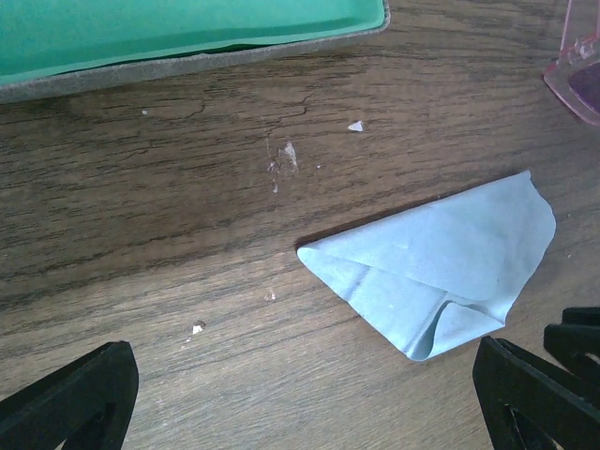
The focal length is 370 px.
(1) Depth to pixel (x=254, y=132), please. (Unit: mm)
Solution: The depth is 156mm.
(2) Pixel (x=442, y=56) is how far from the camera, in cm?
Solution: Looks like 19.5cm.
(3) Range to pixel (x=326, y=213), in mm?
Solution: Around 172mm.
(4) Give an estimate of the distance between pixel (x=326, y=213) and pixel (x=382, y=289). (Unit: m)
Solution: roughly 0.051m
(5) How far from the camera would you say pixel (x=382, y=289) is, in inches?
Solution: Close to 7.4in.
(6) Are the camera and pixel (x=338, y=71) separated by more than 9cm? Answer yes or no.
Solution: Yes.
